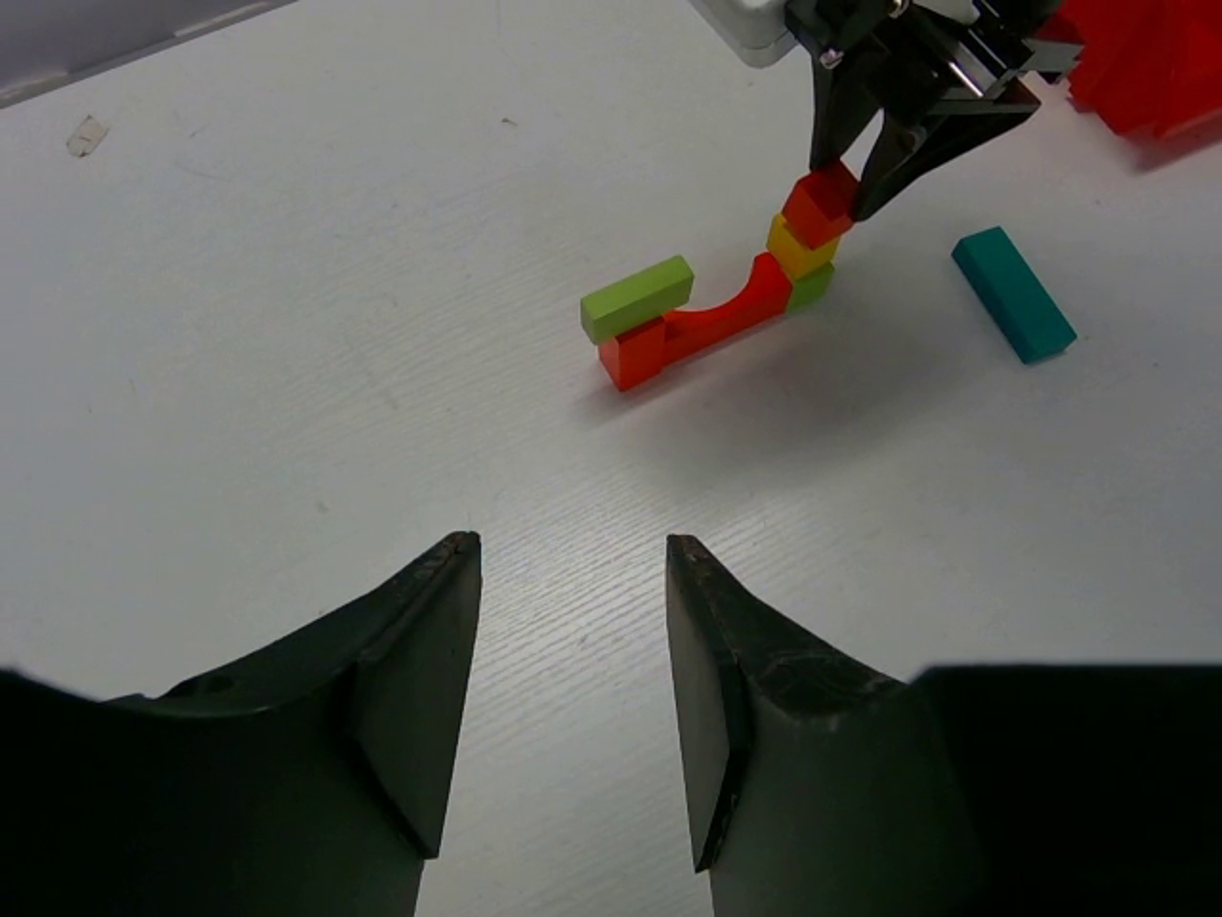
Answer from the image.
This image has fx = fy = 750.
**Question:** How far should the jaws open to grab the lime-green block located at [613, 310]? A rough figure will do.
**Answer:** Around 21 millimeters.

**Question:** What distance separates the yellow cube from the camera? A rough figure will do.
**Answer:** Around 365 millimeters.

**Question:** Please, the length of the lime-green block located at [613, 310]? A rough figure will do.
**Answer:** Around 52 millimeters.

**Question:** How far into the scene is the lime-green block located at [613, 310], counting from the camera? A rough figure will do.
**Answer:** Around 324 millimeters.

